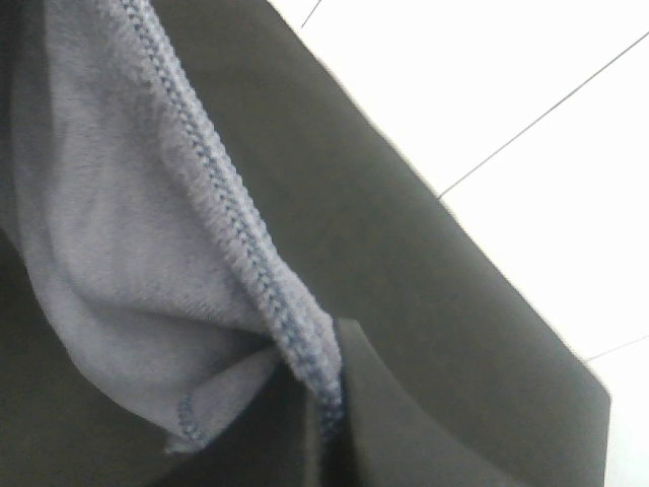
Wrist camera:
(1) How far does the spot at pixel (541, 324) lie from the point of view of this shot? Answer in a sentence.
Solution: From where the picture was taken, the spot at pixel (541, 324) is about 0.681 m away.
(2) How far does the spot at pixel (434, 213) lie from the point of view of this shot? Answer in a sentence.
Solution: From where the picture was taken, the spot at pixel (434, 213) is about 0.655 m away.
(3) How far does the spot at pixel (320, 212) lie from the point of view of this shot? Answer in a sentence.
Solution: From where the picture was taken, the spot at pixel (320, 212) is about 0.549 m away.
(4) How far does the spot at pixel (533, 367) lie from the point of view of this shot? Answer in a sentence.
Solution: From where the picture was taken, the spot at pixel (533, 367) is about 0.626 m away.
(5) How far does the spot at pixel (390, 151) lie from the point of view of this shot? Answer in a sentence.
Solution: From where the picture was taken, the spot at pixel (390, 151) is about 0.656 m away.
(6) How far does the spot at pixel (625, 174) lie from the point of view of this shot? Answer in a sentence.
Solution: From where the picture was taken, the spot at pixel (625, 174) is about 0.538 m away.
